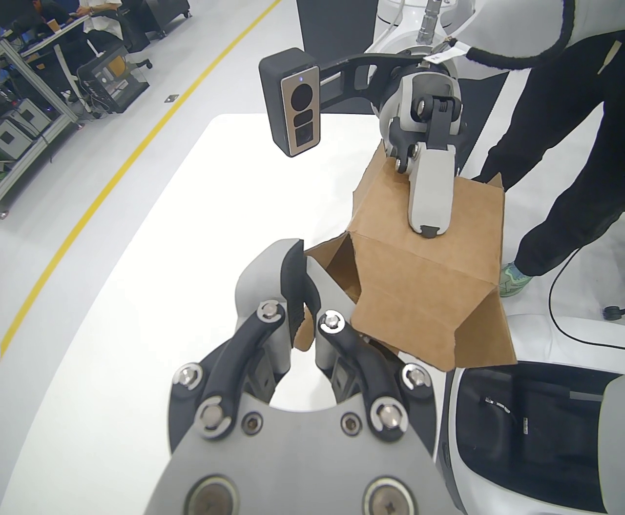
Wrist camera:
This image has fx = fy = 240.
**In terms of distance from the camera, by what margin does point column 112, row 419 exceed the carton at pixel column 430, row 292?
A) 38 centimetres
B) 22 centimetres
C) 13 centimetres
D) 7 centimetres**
B

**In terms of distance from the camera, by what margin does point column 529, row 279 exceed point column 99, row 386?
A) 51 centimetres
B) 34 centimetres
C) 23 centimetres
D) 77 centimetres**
A

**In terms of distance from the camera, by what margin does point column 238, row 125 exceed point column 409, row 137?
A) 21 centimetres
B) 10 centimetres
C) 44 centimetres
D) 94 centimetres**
C

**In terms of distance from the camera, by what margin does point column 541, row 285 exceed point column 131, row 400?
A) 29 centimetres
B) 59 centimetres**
B

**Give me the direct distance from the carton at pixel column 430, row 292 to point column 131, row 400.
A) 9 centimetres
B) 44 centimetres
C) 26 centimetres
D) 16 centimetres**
B

